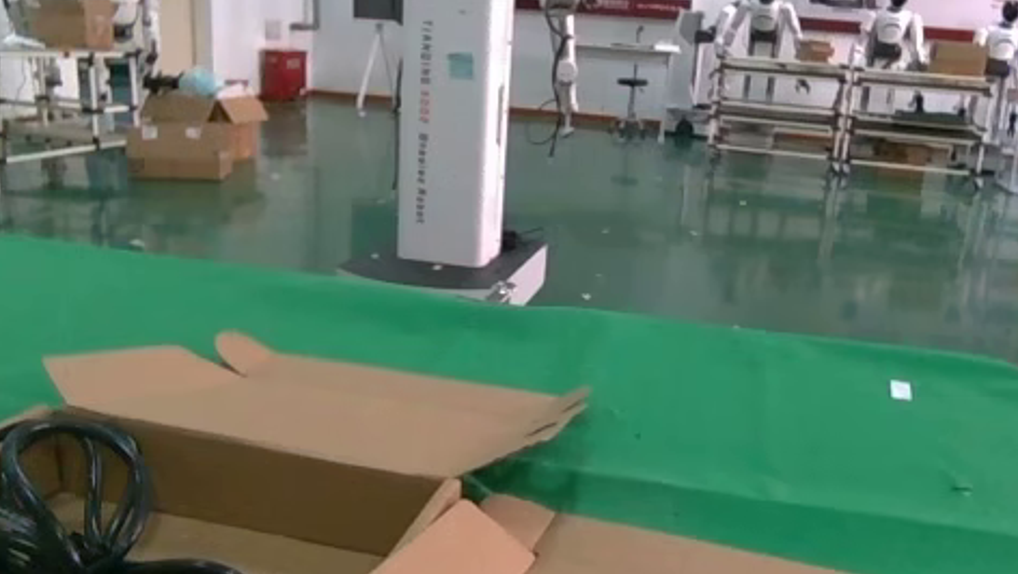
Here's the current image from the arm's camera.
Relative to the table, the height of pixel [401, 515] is 0.025 m.
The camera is 0.277 m above the table.
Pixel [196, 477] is 0.024 m above the table.
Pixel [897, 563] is 0.000 m above the table.
